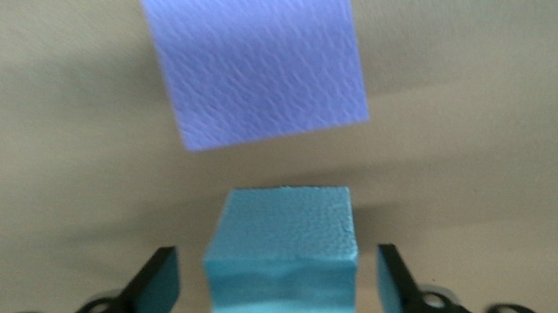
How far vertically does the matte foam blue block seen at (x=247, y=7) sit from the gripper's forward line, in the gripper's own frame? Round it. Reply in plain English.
In the wrist camera image, the vertical offset of the matte foam blue block seen at (x=247, y=7) from the gripper's pointing line is 11 cm up.
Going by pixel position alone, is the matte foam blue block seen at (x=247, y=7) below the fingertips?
No.
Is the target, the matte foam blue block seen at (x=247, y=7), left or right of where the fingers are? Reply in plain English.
Horizontally, the matte foam blue block seen at (x=247, y=7) is offset from the gripper to the left.
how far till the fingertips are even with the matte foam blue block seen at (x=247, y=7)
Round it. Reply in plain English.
Counting only the direction the gripper points, the matte foam blue block seen at (x=247, y=7) is ahead of the jaw tips by 1 cm.
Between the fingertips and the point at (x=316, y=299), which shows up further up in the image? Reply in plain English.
The fingertips are further up in the image.
